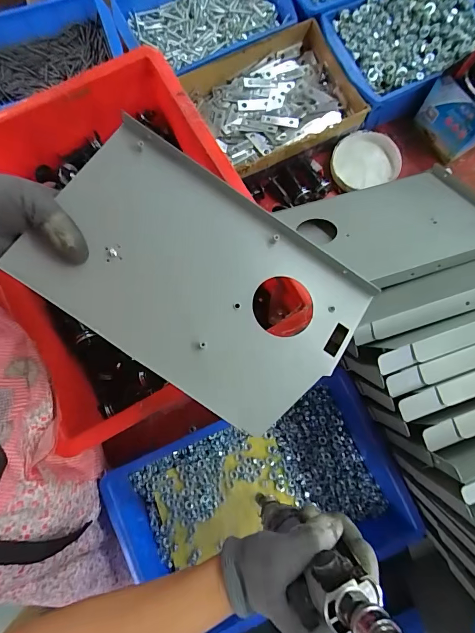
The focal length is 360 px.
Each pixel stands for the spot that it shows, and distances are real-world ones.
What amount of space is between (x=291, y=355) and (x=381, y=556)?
0.832ft

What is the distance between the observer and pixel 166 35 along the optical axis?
599 mm

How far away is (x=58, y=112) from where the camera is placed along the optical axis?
1.495 ft

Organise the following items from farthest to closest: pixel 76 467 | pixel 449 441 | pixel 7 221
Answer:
pixel 76 467 > pixel 449 441 > pixel 7 221

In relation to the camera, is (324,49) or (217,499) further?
(324,49)

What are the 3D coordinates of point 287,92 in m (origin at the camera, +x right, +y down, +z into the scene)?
(0.080, -0.359, 0.575)

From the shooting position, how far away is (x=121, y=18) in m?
0.565

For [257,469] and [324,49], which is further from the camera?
[324,49]

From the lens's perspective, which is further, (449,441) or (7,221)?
(449,441)

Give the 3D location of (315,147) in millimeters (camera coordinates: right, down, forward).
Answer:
(120, -260, 556)

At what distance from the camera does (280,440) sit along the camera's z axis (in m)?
0.456

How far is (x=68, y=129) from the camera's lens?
47.8 centimetres

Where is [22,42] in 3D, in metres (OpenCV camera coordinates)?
(-0.357, -0.456, 0.591)

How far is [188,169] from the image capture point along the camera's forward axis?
0.320 metres

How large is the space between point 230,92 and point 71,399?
0.513 m

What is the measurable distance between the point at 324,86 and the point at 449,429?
525 mm

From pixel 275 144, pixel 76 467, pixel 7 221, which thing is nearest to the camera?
pixel 7 221

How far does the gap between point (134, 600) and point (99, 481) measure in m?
0.135

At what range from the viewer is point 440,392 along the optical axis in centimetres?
33.0

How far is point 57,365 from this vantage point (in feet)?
1.460

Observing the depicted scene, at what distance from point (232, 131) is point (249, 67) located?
4.41 inches

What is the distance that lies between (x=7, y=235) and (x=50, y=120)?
0.262 m

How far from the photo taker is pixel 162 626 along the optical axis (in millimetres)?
271
